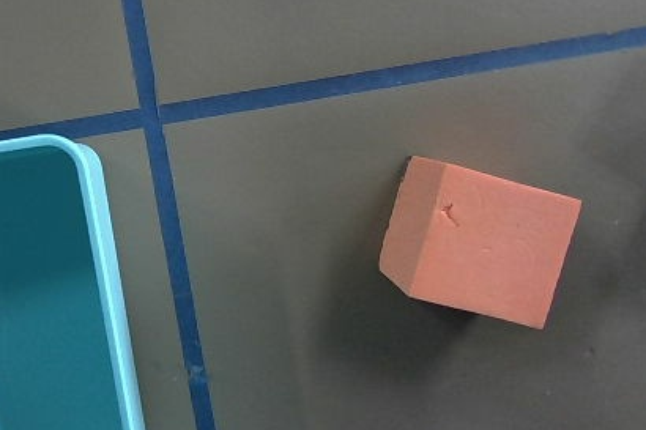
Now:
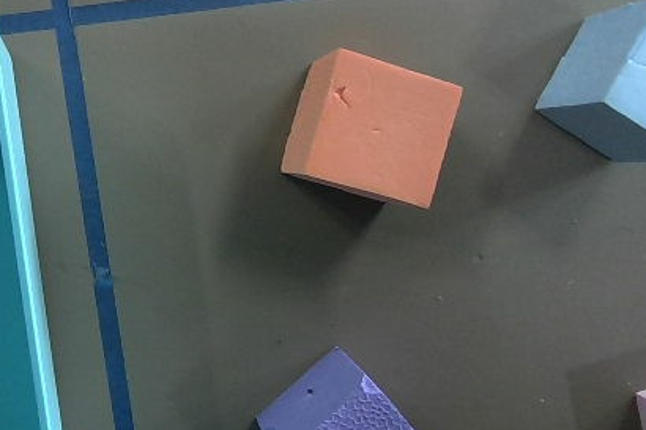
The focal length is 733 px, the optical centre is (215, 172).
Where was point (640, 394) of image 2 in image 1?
out of view
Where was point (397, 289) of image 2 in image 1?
[502, 384]
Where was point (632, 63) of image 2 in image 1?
out of view
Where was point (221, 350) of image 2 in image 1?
out of view
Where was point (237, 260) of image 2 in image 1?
[333, 357]
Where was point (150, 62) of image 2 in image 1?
[241, 158]
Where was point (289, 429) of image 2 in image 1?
out of view
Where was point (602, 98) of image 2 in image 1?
out of view
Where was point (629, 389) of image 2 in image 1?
out of view
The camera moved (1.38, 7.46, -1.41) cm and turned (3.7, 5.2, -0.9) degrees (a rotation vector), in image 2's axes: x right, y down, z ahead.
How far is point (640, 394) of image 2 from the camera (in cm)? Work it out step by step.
Same point in image 1: out of view, so can't triangulate
Depth ≈ 41.9 cm
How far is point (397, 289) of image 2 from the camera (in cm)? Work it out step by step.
Same point in image 1: (502, 384)
Lens distortion: small
With the camera's turn undone = (502, 384) rotated by (-3.7, -5.2, 0.9) degrees = (429, 433)
Shift in y = 433 − 289 = 144 px
Pixels from centre = 433 − 172 = 261 px
Depth = (focal length × move down − pixels from centre × move ahead) / shift = (733 × 7.46 − 261 × (-1.41)) / 144 = (5468.18 − (-368.01)) / 144 = 5836.19 / 144 = 40.5 cm
